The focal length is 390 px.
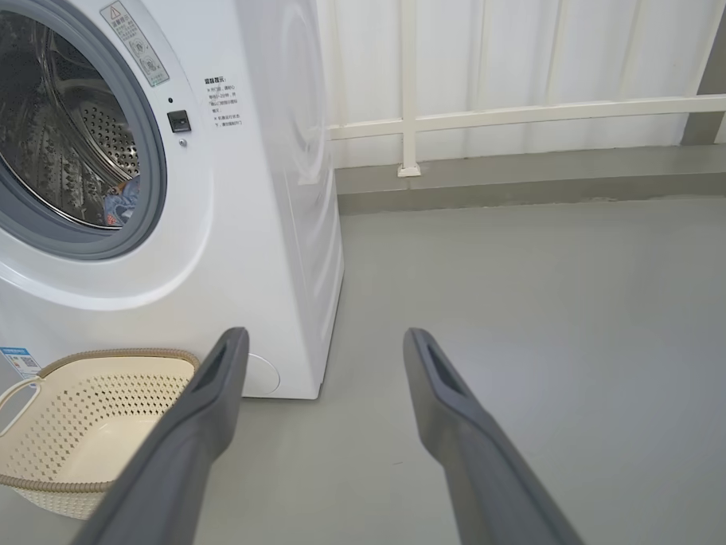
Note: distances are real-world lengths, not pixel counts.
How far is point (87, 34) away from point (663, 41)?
1.290 metres

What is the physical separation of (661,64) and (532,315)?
841 millimetres

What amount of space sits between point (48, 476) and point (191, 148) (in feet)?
1.709

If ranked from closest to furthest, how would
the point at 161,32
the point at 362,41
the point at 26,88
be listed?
the point at 161,32, the point at 26,88, the point at 362,41

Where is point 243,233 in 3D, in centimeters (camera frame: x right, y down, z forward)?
(-13.6, -4.4, 43.2)

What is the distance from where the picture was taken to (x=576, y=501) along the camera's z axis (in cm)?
46.0

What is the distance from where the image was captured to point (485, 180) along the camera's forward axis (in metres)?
1.143

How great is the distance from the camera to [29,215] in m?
0.480

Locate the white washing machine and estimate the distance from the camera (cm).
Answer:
[249, 229], 42.8 cm

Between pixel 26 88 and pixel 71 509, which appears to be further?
pixel 26 88

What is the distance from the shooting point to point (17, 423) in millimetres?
471

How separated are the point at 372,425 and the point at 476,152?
983 mm

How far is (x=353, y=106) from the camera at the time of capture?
112.8 centimetres

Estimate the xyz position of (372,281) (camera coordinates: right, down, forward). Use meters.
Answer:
(0.023, 0.022, 0.880)

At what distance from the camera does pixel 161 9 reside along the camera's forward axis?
31.7 centimetres

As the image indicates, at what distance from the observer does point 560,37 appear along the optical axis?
1.042 meters

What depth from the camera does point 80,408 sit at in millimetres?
564

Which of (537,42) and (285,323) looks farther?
(537,42)

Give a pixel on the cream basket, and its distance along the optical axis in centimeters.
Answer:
[74, 429], 55.6 centimeters
